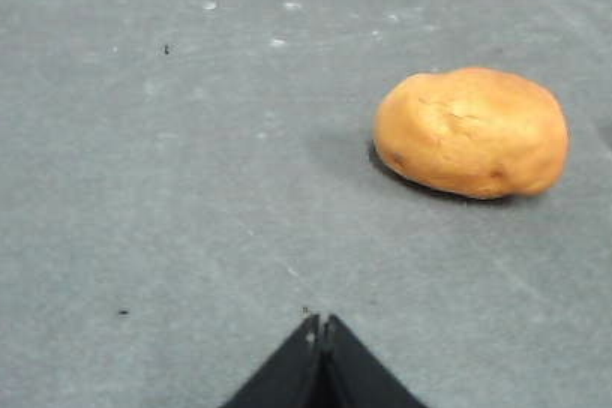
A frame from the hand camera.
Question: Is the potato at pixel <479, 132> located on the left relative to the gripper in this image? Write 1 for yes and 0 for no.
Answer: 0

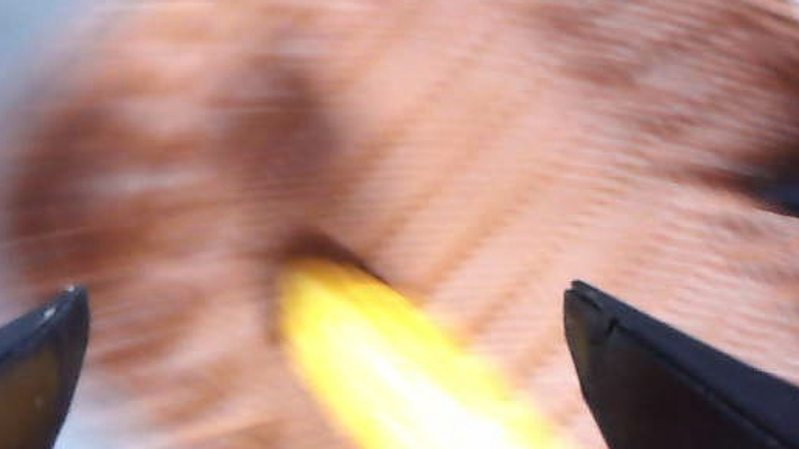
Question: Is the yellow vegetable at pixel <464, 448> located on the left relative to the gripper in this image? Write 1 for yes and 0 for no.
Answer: 0

